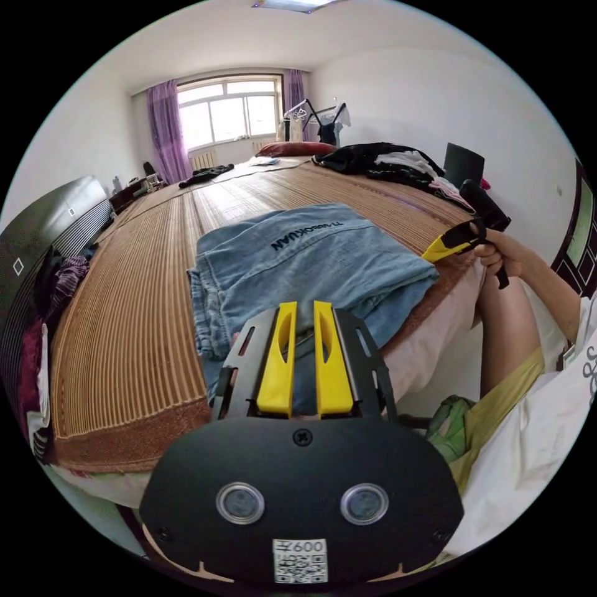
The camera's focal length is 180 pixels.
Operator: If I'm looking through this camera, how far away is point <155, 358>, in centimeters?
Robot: 20.1 cm
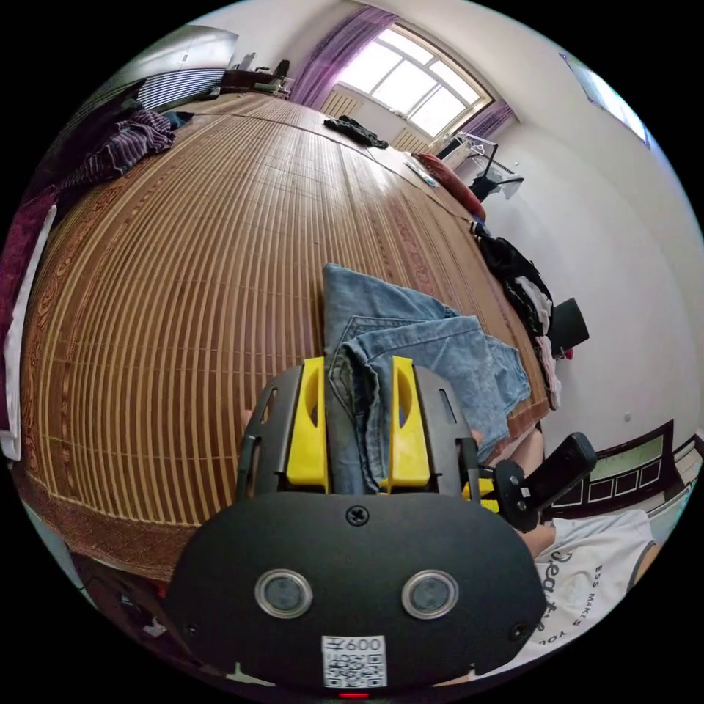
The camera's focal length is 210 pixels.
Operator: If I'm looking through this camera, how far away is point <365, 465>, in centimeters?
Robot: 20.4 cm
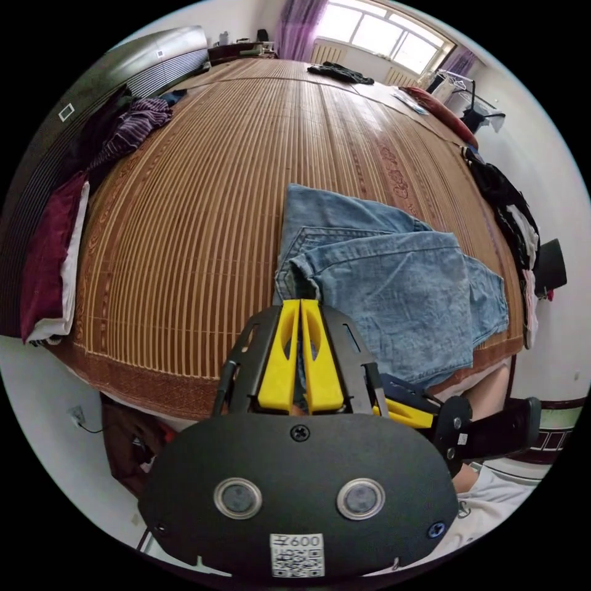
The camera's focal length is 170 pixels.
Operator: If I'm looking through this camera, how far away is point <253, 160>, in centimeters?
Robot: 27.2 cm
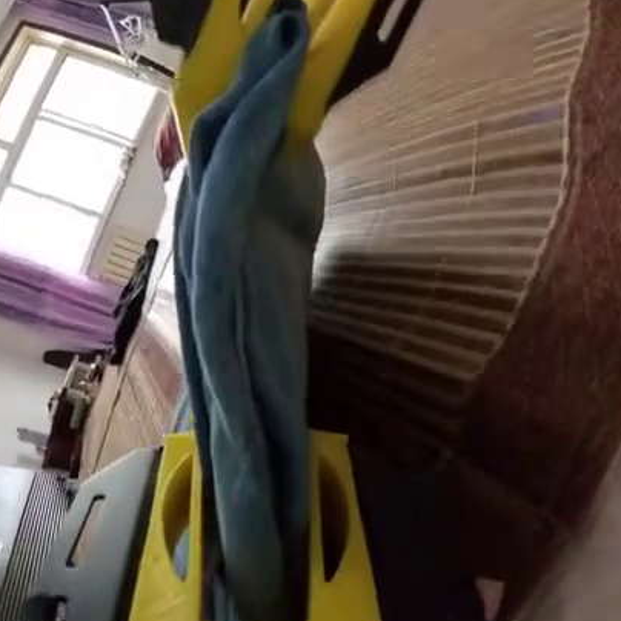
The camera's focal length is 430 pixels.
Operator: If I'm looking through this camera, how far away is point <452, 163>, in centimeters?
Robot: 26.6 cm
